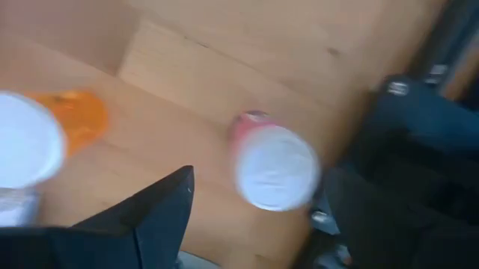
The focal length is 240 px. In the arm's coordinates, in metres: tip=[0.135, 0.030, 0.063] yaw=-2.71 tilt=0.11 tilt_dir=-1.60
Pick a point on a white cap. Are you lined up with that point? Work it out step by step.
White cap: at (32, 137)
Where the gripper would land: (247, 131)
Gap right in the picture ≈ -0.105 m
Gap up in the picture ≈ 0.016 m (measured in the arm's xy plane; from this camera angle, the point appears below the landing spot)
Picture right, in the arm's axes = (cos(yaw), sin(yaw)) = (cos(-2.71), sin(-2.71)) = (-0.908, -0.418)
Picture up, in the arm's axes = (-sin(yaw), cos(yaw)) = (0.418, -0.908)
Move = gap right · picture right + gap up · picture up = -0.105 · (-0.908, -0.418) + 0.016 · (0.418, -0.908) = (0.102, 0.029) m
Target = tip + move = (0.135, 0.030) + (0.102, 0.029) = (0.237, 0.059) m
Distance to move = √(0.102² + 0.029²) = 0.106 m
Lined up (within 0.02 m)? 0.106 ≥ 0.02, so no
